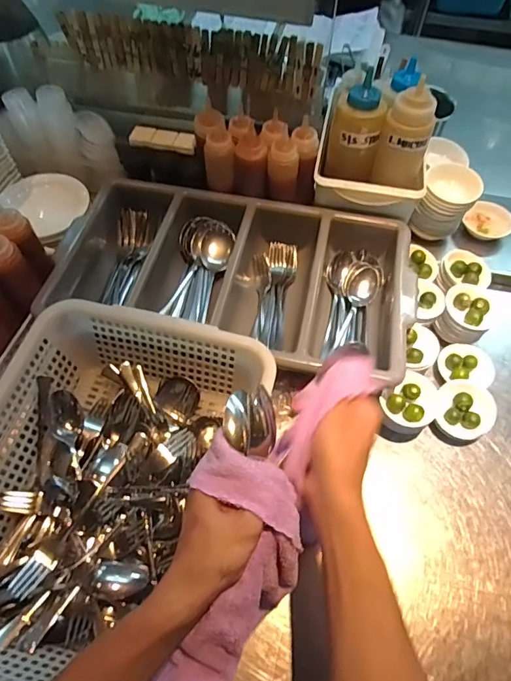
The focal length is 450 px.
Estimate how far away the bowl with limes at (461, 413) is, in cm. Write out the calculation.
Edge pixels: (462, 381), (462, 445)
Real size ~ 8.7 cm
Size in pixels = 445 - 381 = 64 px
Depth = focal length * real size / size in pixels = 450 * 8.7 / 64 = 61.2 cm
